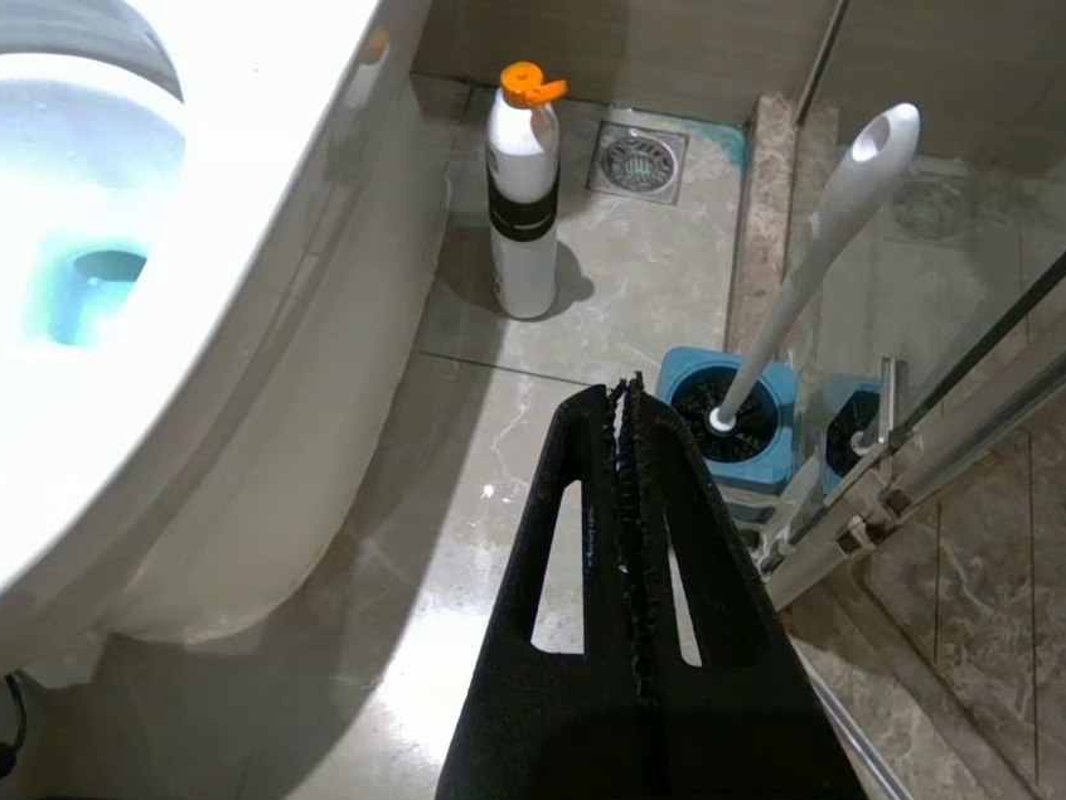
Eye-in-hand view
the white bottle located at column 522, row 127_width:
6cm
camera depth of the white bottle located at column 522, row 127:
59cm
